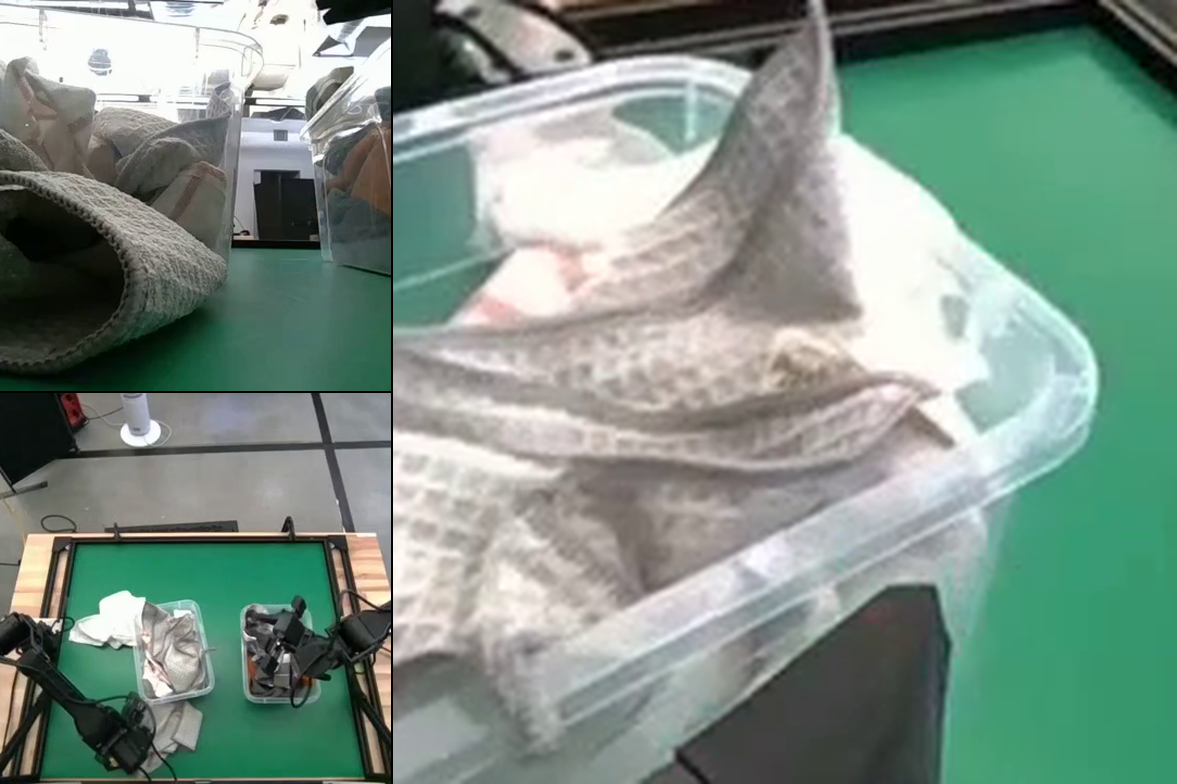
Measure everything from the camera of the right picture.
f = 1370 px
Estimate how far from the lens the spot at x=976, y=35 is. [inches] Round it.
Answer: Somewhere near 29 inches.
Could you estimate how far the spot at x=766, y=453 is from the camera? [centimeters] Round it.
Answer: Estimated at 30 centimeters.
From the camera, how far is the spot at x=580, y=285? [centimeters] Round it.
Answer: The camera is 36 centimeters from the spot at x=580, y=285.
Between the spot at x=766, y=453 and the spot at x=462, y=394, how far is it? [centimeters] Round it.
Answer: Estimated: 7 centimeters.
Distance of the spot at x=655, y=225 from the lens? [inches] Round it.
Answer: Roughly 14 inches.
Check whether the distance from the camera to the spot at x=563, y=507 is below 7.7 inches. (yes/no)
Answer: No
